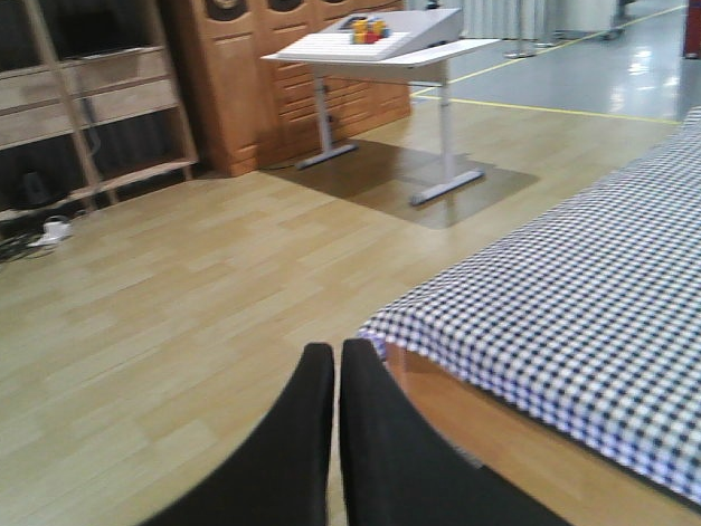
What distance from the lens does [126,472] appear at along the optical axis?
1395 millimetres

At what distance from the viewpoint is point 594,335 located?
0.83 meters

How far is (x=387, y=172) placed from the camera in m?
3.13

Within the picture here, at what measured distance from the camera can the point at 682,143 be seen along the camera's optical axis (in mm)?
1511

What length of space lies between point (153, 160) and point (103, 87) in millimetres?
635

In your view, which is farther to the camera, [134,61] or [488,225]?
[134,61]

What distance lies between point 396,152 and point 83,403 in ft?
7.73

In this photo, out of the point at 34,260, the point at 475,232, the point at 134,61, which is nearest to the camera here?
the point at 475,232

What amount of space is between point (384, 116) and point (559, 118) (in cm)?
118.4

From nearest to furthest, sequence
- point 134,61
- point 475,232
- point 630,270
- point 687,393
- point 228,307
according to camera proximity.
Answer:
point 687,393, point 630,270, point 228,307, point 475,232, point 134,61

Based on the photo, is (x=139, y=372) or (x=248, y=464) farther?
(x=139, y=372)

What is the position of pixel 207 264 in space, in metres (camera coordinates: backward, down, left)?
(-2.374, 0.005, 0.617)

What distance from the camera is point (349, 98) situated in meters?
3.74

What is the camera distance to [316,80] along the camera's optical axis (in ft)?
10.77

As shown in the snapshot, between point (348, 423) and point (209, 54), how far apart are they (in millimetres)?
3271

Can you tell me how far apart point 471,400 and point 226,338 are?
3.646ft

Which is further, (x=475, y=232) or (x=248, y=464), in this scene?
(x=475, y=232)

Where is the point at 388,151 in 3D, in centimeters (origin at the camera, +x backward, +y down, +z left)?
(-347.4, -70.5, -23.8)

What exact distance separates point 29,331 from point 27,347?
123mm

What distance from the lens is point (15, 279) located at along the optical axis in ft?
8.03

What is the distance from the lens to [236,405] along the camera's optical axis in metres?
1.56

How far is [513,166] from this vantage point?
2.97 meters

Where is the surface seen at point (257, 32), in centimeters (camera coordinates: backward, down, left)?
(-319.8, -134.9, 54.4)
